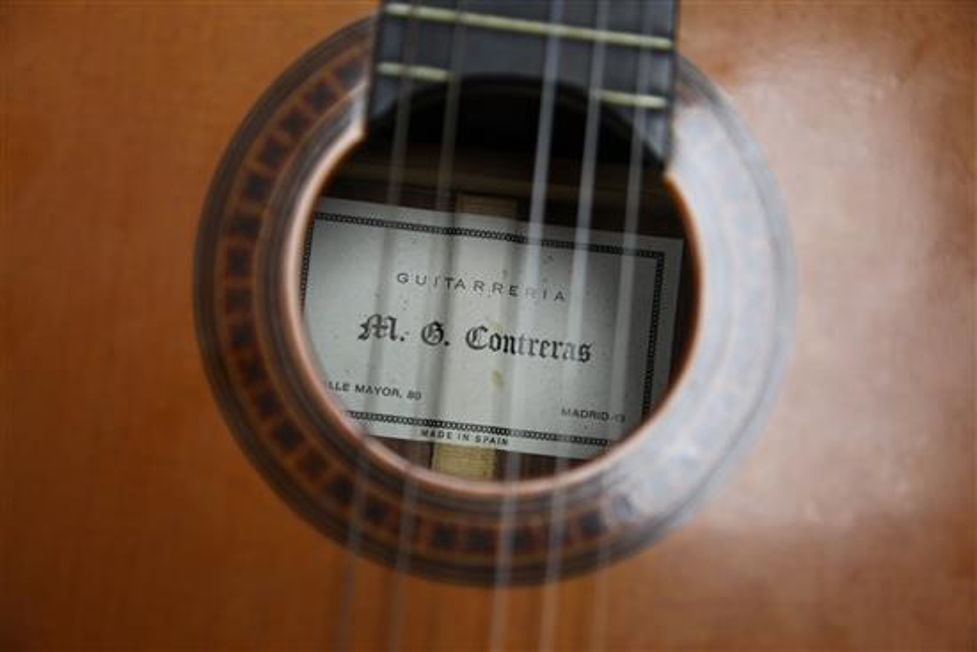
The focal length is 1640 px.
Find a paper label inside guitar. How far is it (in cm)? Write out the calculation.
Position in the image: (489, 327)
Edges: (304, 299), (670, 352)
Apparent span = sqrt((670 - 304)^2 + (352 - 299)^2) = 370 px
Real span: about 9.1 cm
Distance = focal length * real span / apparent span = 1640 * 9.1 / 370 = 40.3 cm
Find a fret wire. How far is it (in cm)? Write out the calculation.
Position in the image: (413, 71)
Edges: (377, 66), (448, 75)
Apparent span = sqrt((448 - 377)^2 + (75 - 66)^2) = 72 px
Real span: about 1.5 cm
Distance = focal length * real span / apparent span = 1640 * 1.5 / 72 = 34.2 cm
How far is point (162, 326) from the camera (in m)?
0.330
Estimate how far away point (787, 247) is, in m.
0.338
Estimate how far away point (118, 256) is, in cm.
33.2
